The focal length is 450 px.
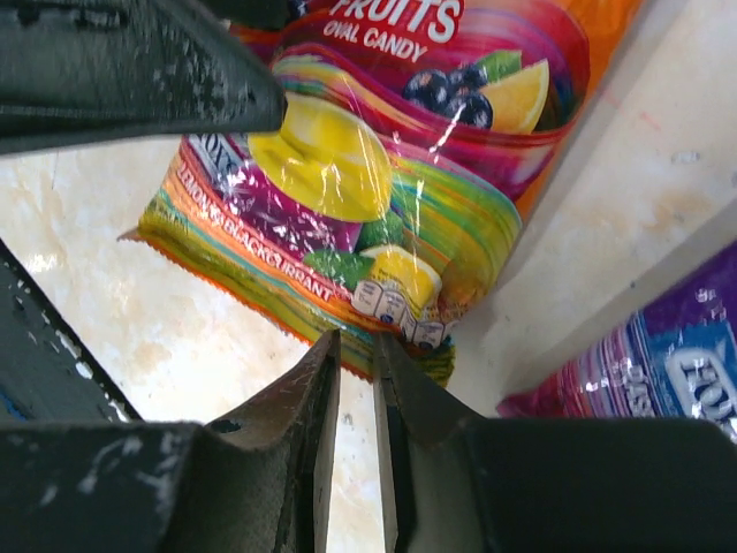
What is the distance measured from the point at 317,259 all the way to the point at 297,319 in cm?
2.4

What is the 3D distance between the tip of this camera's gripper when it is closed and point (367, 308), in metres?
0.02

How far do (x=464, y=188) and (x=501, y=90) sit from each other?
0.083 feet

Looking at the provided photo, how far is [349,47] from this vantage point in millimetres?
126

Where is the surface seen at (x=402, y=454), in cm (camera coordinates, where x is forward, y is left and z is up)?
(6.5, -0.5, -2.5)

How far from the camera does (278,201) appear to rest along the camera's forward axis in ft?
0.46

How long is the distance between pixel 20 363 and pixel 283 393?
0.24 m

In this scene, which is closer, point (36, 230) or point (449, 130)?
point (449, 130)

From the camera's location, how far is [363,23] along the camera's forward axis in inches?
4.91

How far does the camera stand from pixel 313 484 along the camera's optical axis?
7.6 centimetres

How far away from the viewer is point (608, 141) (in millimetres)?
128

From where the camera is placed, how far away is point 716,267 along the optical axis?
10.8 cm

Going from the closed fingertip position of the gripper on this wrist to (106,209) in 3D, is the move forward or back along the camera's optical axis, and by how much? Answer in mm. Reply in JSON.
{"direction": "forward", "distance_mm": 64}

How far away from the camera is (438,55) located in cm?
11.5

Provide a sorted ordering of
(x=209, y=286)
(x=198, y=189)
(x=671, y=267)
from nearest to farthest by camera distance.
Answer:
(x=671, y=267)
(x=198, y=189)
(x=209, y=286)

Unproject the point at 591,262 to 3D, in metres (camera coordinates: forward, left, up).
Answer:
(0.132, -0.066, 0.005)

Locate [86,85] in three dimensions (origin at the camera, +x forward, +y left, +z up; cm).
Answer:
(8.9, 5.6, 3.9)

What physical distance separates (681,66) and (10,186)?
0.30 metres

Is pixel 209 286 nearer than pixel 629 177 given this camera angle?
No

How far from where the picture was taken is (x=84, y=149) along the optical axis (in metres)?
0.21

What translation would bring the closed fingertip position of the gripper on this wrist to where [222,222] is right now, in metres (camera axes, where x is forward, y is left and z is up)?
(0.001, 0.045, 0.039)

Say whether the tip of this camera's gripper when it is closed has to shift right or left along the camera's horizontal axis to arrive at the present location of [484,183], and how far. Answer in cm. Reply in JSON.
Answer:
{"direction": "right", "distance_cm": 3.4}

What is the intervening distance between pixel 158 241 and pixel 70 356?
11.8 cm

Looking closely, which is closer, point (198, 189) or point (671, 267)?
point (671, 267)

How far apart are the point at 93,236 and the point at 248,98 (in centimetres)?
16.4

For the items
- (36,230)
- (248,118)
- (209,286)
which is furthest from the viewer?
(36,230)

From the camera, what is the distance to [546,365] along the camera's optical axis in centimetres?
14.0
